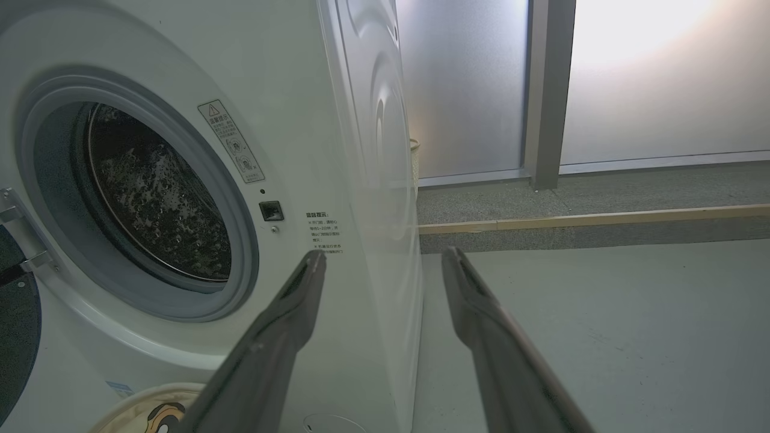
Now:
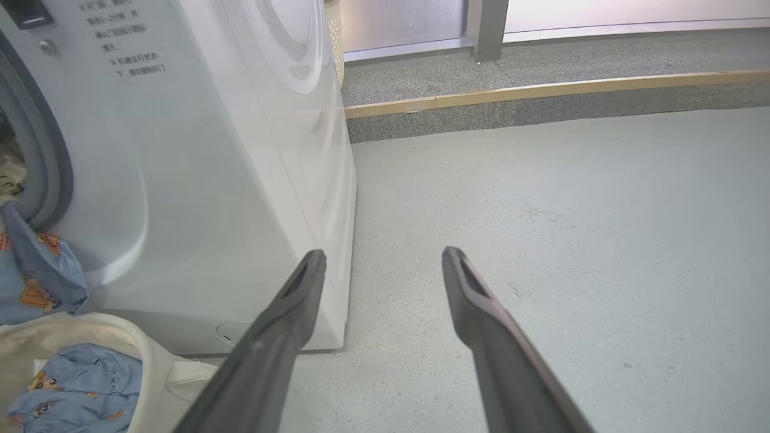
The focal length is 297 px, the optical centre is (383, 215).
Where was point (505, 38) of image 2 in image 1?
[561, 170]
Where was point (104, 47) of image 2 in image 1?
[314, 239]
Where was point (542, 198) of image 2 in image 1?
[606, 326]
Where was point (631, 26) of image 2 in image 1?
[687, 158]
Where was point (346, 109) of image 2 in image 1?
[419, 227]
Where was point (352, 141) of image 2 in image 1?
[421, 252]
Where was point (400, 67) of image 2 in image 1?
[465, 191]
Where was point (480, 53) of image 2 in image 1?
[537, 183]
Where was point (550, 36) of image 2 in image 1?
[605, 168]
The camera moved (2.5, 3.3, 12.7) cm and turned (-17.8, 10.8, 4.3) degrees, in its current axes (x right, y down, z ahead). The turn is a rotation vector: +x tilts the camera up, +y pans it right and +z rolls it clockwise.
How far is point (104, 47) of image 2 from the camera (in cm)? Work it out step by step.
In image 1: (314, 239)
Lens distortion: too large to triangulate
Depth ~ 15.5 cm
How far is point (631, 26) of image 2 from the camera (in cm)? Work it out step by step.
In image 1: (687, 158)
Lens distortion: too large to triangulate
Depth ~ 100.7 cm
